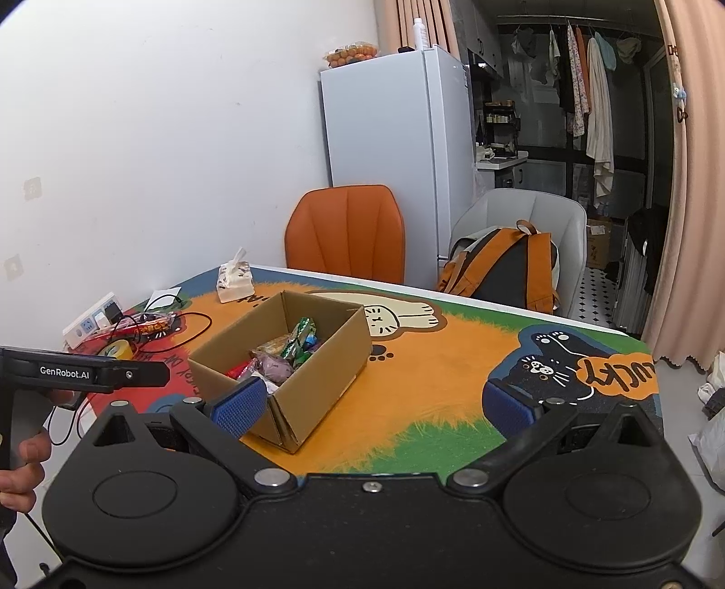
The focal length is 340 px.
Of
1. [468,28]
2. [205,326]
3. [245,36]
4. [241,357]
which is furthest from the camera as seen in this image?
[468,28]

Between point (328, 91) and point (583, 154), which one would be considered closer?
point (328, 91)

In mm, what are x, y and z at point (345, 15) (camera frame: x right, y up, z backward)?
(-129, 1413, -1249)

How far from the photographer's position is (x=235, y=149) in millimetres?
1013

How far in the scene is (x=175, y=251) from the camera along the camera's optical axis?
0.912 meters

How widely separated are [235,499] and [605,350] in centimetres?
57.7

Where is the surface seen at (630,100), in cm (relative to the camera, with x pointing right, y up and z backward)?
(231.6, 176.8, -195.1)

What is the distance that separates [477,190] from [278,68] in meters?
1.120

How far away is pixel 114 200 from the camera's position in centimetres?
70.7

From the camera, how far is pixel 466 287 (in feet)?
2.937

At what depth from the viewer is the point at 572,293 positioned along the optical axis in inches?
30.81

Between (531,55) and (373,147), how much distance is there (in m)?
1.866

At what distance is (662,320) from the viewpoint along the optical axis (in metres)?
1.188

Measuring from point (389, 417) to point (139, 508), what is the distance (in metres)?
0.386

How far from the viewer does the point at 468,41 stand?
1.561 meters

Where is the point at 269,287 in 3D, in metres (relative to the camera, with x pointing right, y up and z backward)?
(-0.251, 0.027, -0.812)

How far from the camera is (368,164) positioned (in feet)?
4.237

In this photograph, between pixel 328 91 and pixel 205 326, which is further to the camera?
pixel 328 91

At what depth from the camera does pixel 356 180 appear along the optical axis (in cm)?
134.6

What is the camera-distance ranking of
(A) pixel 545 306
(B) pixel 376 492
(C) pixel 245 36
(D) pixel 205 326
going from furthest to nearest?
1. (C) pixel 245 36
2. (A) pixel 545 306
3. (D) pixel 205 326
4. (B) pixel 376 492

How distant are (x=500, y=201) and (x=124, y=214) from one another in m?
1.139

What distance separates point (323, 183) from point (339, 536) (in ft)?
4.867

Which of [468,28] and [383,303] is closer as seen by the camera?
[383,303]
